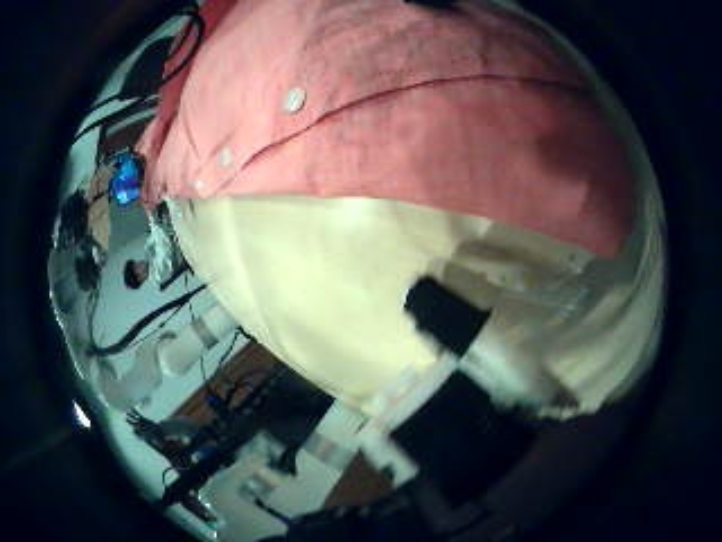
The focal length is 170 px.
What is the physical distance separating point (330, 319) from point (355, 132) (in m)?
0.128

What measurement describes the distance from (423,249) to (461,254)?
17 millimetres

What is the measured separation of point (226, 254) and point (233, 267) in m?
0.021

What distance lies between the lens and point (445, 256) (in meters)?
0.068

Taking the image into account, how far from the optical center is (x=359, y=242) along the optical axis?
3.41 inches

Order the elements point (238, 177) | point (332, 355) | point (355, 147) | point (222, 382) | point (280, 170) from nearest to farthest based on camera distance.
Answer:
point (355, 147), point (280, 170), point (238, 177), point (332, 355), point (222, 382)

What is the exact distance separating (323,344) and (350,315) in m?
0.075

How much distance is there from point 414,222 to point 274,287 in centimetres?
15.0

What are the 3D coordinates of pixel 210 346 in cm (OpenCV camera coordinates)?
(-42.7, 23.5, 37.1)

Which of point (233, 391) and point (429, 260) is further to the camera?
point (233, 391)

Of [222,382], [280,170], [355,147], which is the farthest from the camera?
[222,382]

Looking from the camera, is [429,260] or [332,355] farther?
[332,355]

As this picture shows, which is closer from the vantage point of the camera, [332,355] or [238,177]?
[238,177]

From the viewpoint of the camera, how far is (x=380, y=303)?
10.0 centimetres

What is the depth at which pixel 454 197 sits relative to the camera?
0.056m

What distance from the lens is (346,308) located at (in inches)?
4.67

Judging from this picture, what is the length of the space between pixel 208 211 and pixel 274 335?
0.213 metres

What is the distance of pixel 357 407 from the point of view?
0.834 feet

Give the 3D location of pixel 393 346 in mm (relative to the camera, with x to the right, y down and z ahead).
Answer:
(27, 58, 114)

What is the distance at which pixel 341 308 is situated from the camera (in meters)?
0.121

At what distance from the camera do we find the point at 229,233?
6.57 inches

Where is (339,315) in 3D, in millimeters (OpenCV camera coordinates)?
(-13, 37, 127)

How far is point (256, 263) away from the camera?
160 millimetres
